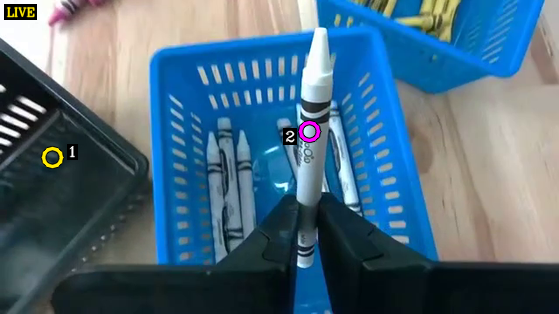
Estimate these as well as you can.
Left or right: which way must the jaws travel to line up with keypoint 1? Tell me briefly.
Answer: left
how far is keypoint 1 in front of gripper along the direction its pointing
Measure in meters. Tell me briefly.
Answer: About 0.071m along the axis.
